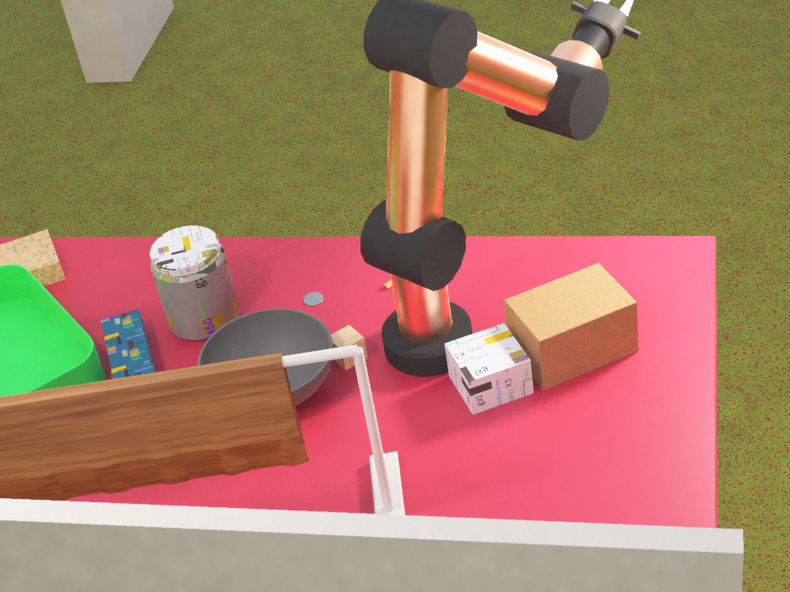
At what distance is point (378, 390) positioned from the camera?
1.58 metres

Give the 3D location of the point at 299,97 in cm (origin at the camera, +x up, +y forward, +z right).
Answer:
(50.8, 358.7, -24.5)

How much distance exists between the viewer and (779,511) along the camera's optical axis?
2.35 m

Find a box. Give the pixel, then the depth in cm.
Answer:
(573, 325), 151.4 cm

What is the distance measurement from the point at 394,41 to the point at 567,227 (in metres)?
1.67

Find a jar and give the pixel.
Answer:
[193,282]

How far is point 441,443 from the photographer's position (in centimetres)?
150.5

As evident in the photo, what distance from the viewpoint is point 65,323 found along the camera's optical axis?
1707mm

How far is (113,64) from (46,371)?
2195 millimetres

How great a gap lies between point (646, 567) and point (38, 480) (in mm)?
689

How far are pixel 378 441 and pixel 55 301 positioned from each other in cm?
53.4

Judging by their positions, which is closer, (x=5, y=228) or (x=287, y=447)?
(x=287, y=447)

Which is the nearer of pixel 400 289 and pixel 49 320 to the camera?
pixel 400 289

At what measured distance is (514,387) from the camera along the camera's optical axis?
60.23 inches

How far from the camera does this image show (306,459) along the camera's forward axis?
1391 millimetres

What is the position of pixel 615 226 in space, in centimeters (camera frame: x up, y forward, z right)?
(14.9, 300.1, 47.2)

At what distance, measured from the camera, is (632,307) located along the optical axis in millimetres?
1531

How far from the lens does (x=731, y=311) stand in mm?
2745

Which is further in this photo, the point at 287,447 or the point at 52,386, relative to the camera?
the point at 52,386
